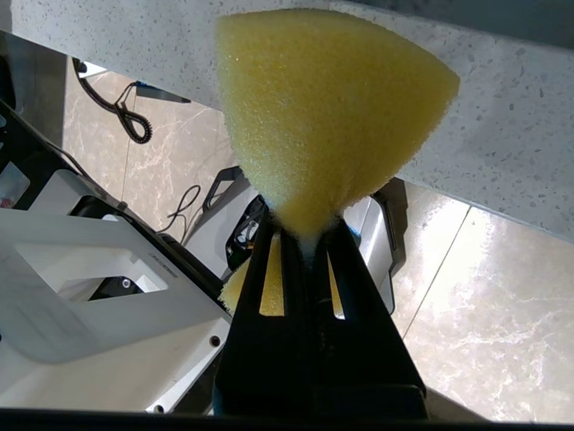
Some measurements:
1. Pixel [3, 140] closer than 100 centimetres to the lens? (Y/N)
Y
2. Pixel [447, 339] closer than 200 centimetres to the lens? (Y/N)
Y
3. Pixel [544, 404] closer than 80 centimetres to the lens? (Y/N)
N
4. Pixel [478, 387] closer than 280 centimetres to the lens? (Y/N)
Y
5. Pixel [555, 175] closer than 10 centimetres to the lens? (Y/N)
N
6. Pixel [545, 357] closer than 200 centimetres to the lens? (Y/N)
Y
